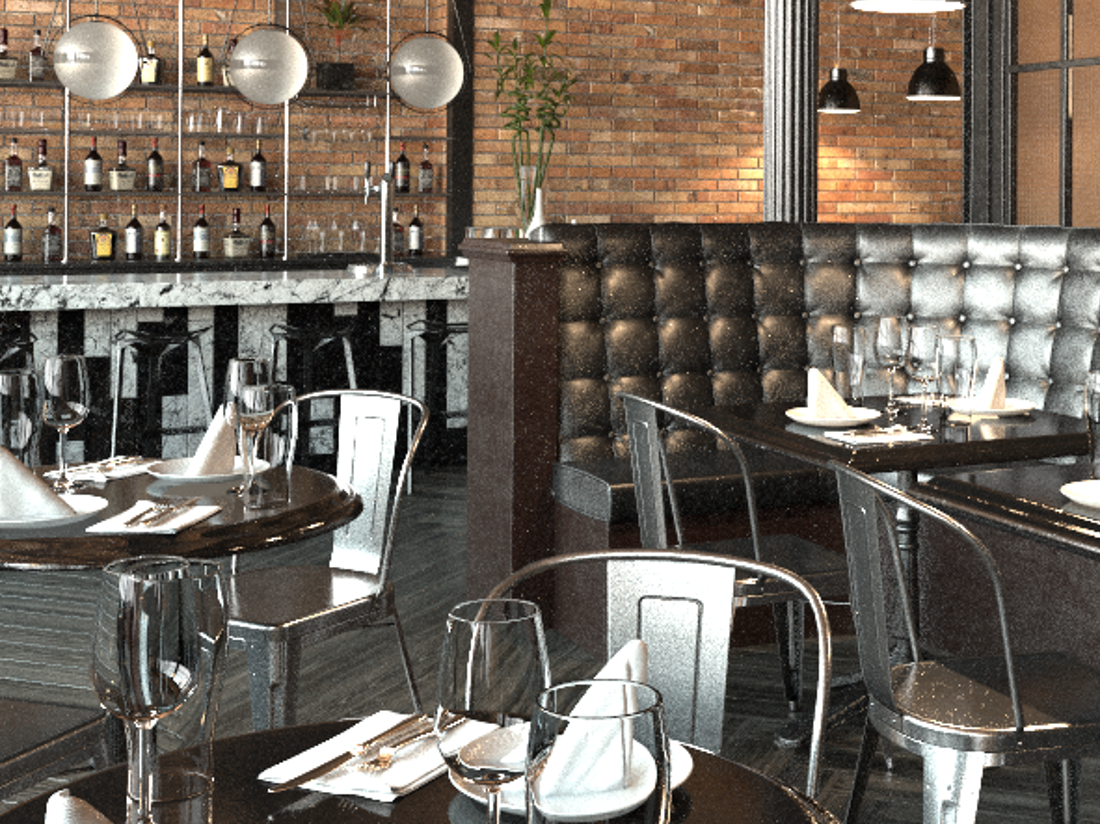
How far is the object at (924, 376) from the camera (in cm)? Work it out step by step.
Edge pixels: (929, 324), (933, 435)
Actual size ~ 26.3 cm
Size in pixels = sqrt((933 - 929)**2 + (435 - 324)**2) = 111 px
Focal length ~ 1650 px
Distance from the camera = focal length * actual size / size in pixels = 1650 * 26.3 / 111 = 390.9 cm
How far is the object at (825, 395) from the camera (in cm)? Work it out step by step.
Edge pixels: (806, 372), (875, 420)
Actual size ~ 20.4 cm
Size in pixels = sqrt((875 - 806)**2 + (420 - 372)**2) = 84 px
Distance from the camera = focal length * actual size / size in pixels = 1650 * 20.4 / 84 = 400.7 cm
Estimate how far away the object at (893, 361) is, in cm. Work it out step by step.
Edge pixels: (891, 316), (890, 417)
Actual size ~ 25.7 cm
Size in pixels = sqrt((891 - 890)**2 + (417 - 316)**2) = 101 px
Distance from the camera = focal length * actual size / size in pixels = 1650 * 25.7 / 101 = 419.9 cm
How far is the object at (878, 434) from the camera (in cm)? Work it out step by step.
Edge pixels: (829, 439), (927, 431)
Actual size ~ 22.6 cm
Size in pixels = sqrt((927 - 829)**2 + (439 - 431)**2) = 98 px
Distance from the camera = focal length * actual size / size in pixels = 1650 * 22.6 / 98 = 380.5 cm
